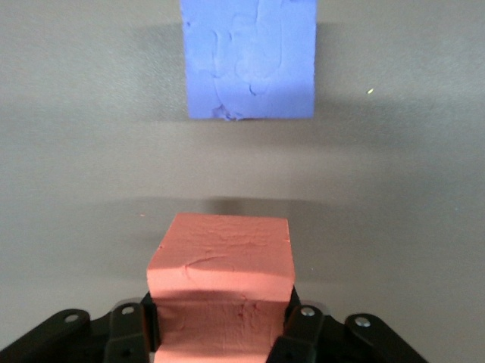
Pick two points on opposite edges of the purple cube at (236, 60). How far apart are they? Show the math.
Physical size ≈ 6.1 cm
Endpoints: (185, 60), (314, 60)
Size in pixels = 314 − 185 = 129 px
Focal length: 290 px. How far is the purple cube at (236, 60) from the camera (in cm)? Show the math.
Depth = focal length × physical size / size in pixels = 290 × 6.1 / 129 = 13.7 cm
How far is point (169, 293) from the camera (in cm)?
12.5
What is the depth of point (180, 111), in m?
0.201
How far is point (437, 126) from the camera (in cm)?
20.0
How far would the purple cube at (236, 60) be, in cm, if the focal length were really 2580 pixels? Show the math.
Depth = focal length × physical size / size in pixels = 2580 × 6.1 / 129 = 122.0 cm
